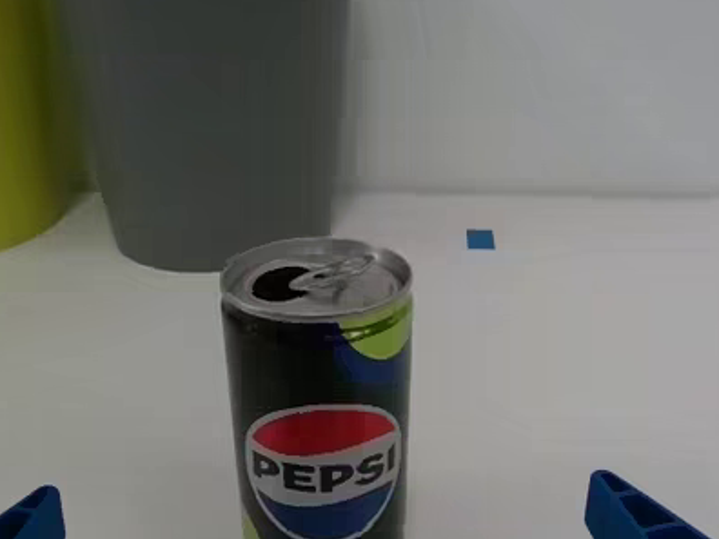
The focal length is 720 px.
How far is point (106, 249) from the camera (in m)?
0.500
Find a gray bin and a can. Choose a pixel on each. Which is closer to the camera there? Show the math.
Gray bin: at (209, 48), depth ≈ 39.4 cm
Can: at (318, 358), depth ≈ 17.6 cm
Comparison: 17.6 < 39.4
Closer: can
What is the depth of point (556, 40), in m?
0.542
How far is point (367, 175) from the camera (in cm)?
60.4
